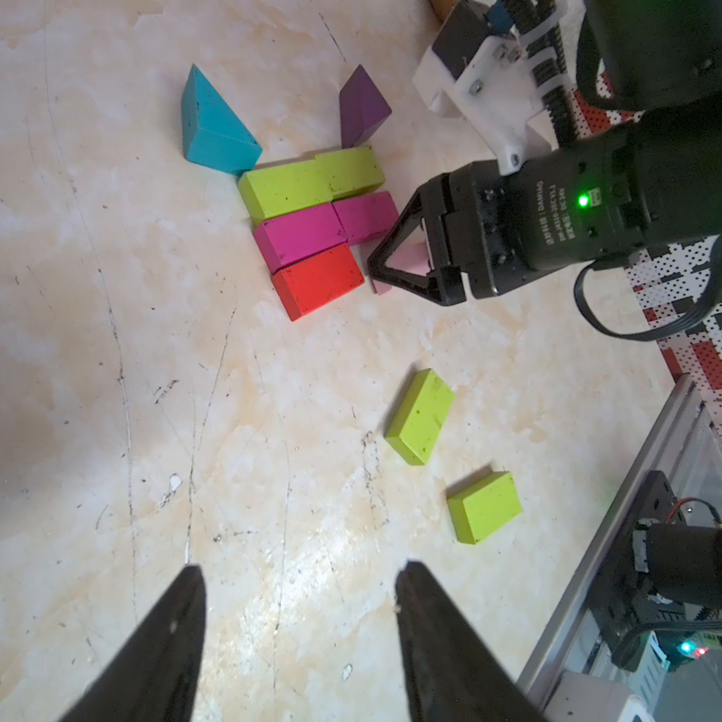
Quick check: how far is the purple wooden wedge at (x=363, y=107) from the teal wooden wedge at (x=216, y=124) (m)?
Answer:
0.130m.
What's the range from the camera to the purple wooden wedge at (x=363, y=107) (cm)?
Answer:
30.4cm.
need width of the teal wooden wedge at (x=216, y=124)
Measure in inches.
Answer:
1.4in.
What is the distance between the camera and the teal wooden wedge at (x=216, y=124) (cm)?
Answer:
23.1cm.
